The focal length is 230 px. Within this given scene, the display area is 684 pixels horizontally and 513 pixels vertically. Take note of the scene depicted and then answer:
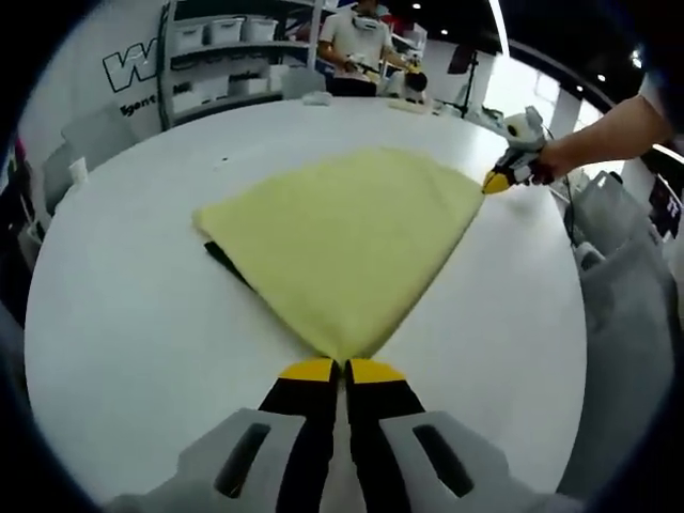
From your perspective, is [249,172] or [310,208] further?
[249,172]

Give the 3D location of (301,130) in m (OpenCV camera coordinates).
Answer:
(-0.102, -0.287, 0.457)

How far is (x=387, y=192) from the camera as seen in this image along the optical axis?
26.2 centimetres

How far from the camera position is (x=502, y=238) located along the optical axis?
9.71 inches

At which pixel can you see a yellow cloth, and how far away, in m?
(347, 236), 0.189 m

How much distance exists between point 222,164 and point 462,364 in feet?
1.321

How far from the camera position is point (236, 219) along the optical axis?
19.5 centimetres

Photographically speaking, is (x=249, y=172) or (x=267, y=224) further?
(x=249, y=172)

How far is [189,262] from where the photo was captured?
166 mm

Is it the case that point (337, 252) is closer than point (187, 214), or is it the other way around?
point (337, 252)

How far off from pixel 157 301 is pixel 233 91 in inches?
98.86

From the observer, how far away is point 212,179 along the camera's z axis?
0.887 ft

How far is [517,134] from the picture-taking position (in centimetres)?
26.9

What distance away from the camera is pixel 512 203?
340mm

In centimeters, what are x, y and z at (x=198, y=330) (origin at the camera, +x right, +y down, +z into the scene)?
(-10.3, 5.2, 12.7)

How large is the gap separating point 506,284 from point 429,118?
1062 mm

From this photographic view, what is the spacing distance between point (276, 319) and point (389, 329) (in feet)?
0.250

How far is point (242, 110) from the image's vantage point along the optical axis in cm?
69.2

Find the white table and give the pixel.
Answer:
[129, 311]
